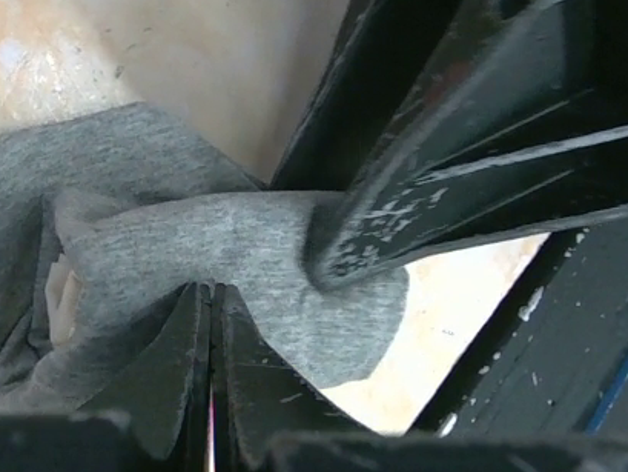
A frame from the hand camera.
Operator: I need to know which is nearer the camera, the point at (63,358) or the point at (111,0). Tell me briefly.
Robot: The point at (63,358), it seems.
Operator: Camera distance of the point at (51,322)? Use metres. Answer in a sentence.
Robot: I'd estimate 0.140 meters.
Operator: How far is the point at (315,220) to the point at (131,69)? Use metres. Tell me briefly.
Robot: Estimated: 0.063 meters.
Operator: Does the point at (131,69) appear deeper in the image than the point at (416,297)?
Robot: No
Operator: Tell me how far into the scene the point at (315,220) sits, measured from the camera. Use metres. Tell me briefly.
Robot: Close to 0.161 meters.
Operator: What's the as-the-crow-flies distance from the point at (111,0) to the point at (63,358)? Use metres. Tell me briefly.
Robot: ~0.093 meters
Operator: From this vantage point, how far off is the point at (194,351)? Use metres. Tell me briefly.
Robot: Around 0.101 meters.
